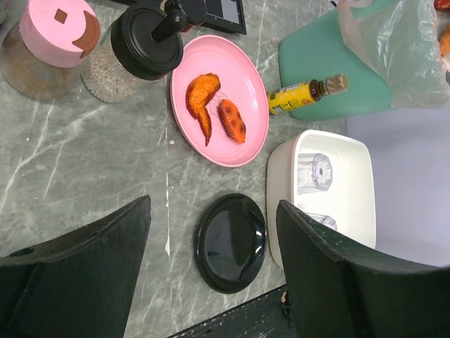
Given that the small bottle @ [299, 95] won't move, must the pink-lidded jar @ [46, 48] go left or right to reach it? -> right
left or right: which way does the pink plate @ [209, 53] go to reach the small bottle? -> right
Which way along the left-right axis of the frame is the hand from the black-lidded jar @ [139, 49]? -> right
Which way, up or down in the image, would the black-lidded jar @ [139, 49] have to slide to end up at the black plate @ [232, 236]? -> down
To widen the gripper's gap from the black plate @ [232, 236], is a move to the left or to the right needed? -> left
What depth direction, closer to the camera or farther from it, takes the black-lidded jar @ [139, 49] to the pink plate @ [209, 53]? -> farther
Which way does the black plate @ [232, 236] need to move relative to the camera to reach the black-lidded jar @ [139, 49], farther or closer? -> closer
